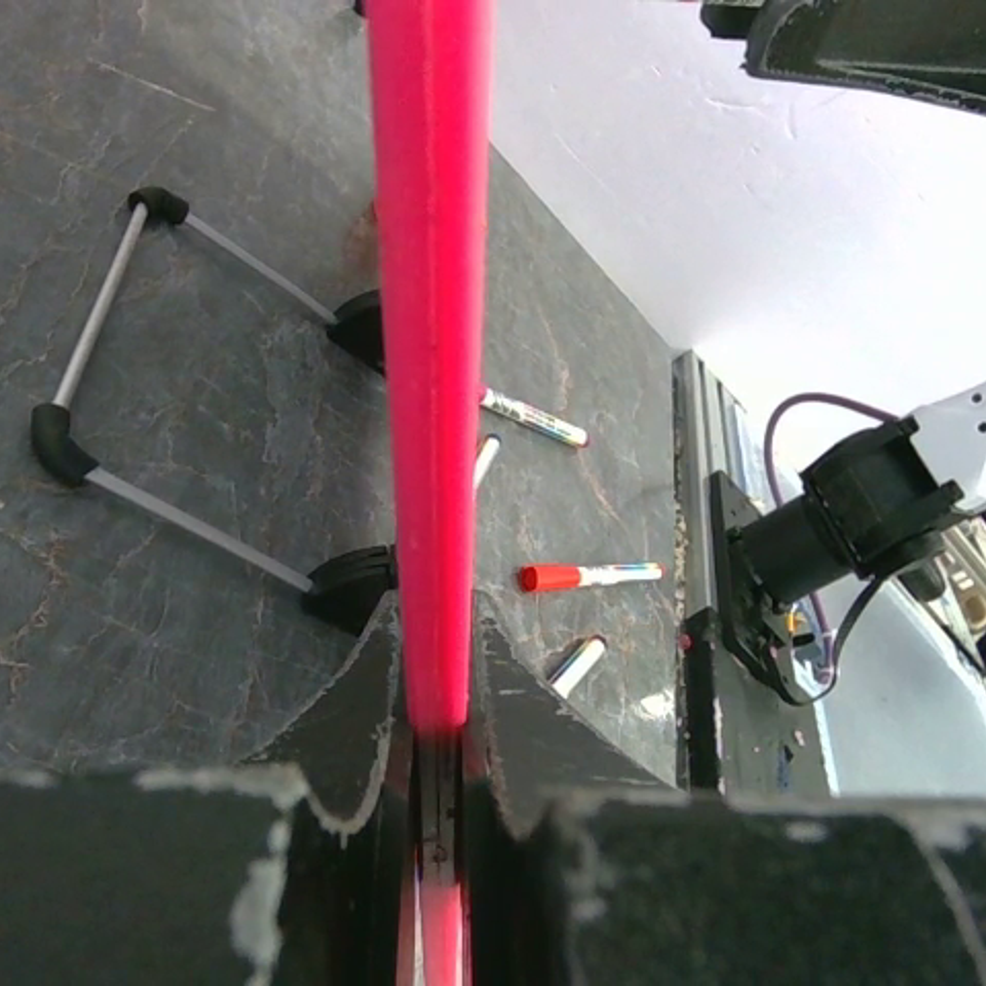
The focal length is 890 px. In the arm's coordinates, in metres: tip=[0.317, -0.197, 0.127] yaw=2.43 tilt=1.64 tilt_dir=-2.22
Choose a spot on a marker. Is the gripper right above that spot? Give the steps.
Marker: at (563, 432)
Where the gripper would land: (111, 842)
Offset right in the picture ≈ 0.202 m
Offset up in the picture ≈ 0.305 m
Picture right, in the arm's axes = (cos(yaw), sin(yaw)) = (cos(2.43), sin(2.43)) = (-0.757, 0.653)
Picture up, in the arm's axes = (-sin(yaw), cos(yaw)) = (-0.653, -0.757)
Move = offset right × picture right + offset up × picture up = 0.202 × (-0.757, 0.653) + 0.305 × (-0.653, -0.757) = (-0.352, -0.099) m
Target = tip + move = (0.317, -0.197) + (-0.352, -0.099) = (-0.035, -0.296) m
Length of the move = √((-0.352)² + (-0.099)²) = 0.366 m
Lined up (within 0.02 m)? 0.366 ≥ 0.02, so no
